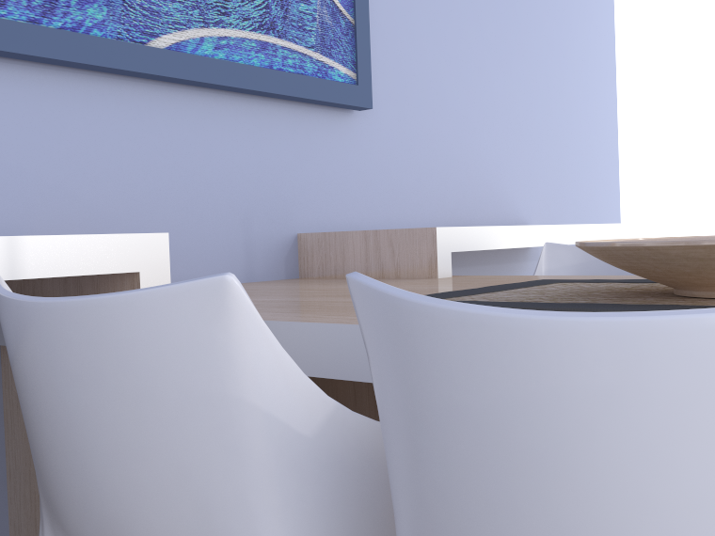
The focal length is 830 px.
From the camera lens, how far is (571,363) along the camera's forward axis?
18.7 inches

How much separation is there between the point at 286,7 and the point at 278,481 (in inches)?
63.4

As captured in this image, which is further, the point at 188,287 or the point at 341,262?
the point at 341,262

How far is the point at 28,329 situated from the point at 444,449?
0.50 metres

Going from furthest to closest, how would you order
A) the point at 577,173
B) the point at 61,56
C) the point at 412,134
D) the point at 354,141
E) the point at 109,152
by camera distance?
the point at 577,173, the point at 412,134, the point at 354,141, the point at 109,152, the point at 61,56

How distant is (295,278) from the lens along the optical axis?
225 cm

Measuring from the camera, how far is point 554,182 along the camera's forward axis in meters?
3.41

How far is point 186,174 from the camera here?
1993 mm

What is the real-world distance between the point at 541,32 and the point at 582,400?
10.2ft

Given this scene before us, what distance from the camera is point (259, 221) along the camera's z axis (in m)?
2.17

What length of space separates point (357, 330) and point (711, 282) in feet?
1.53

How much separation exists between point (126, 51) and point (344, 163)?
794mm

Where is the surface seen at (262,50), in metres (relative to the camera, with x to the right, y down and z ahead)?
(-0.24, -0.54, 2.08)

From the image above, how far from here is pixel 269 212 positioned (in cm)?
219

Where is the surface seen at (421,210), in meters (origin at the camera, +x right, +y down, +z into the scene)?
(0.21, -0.19, 2.70)

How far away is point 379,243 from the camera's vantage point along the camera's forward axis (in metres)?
2.09

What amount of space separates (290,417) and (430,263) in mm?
1217

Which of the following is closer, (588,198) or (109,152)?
(109,152)

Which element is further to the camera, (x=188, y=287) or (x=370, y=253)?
(x=370, y=253)

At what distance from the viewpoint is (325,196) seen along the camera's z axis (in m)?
2.35

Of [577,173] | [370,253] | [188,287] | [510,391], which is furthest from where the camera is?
[577,173]

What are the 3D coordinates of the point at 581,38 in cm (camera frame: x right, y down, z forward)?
(99, -101, 362)

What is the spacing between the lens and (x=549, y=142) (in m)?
3.38
